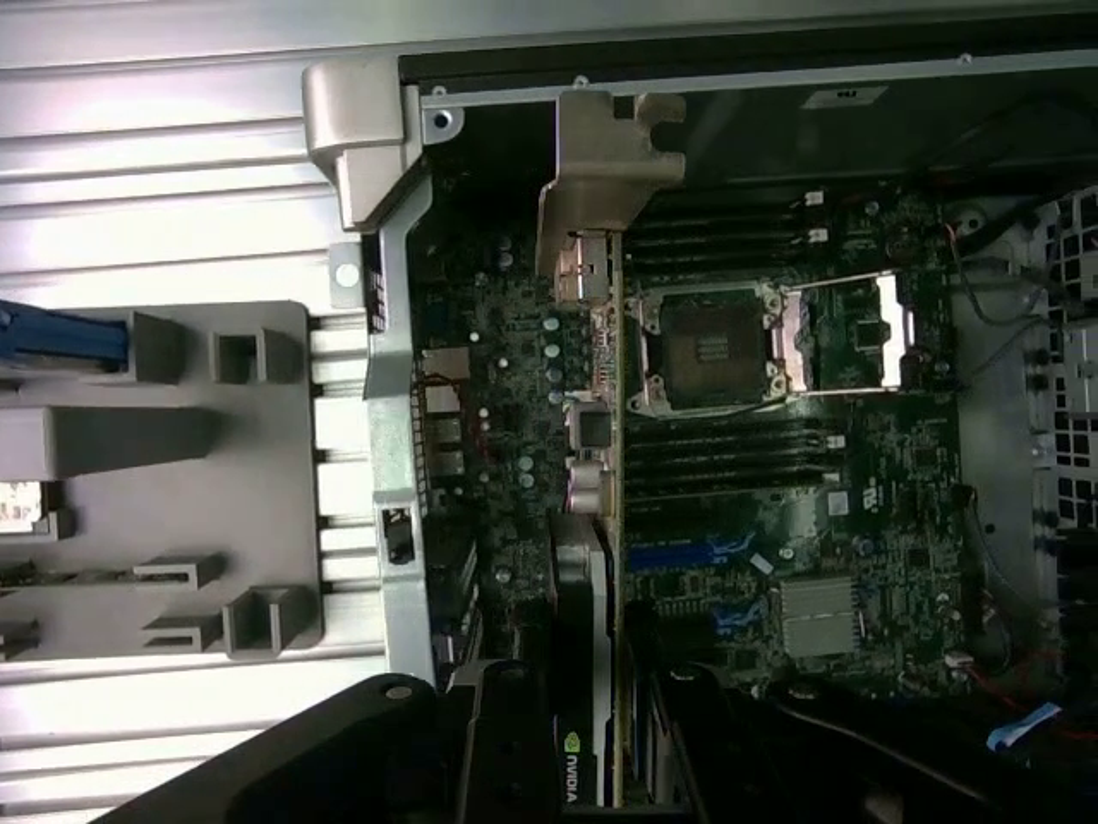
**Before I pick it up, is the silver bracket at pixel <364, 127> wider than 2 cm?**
yes

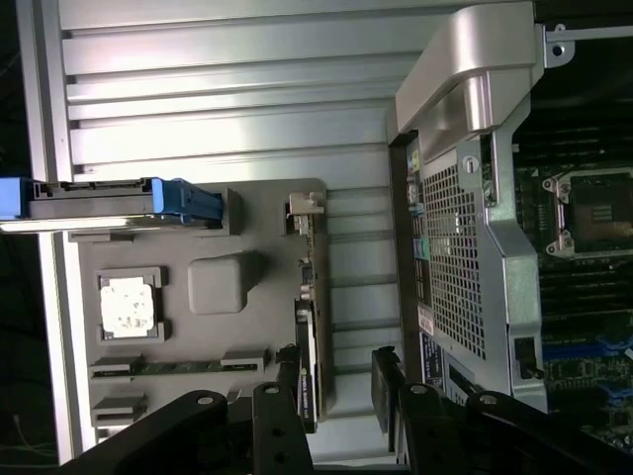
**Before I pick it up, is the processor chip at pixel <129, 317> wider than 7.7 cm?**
no

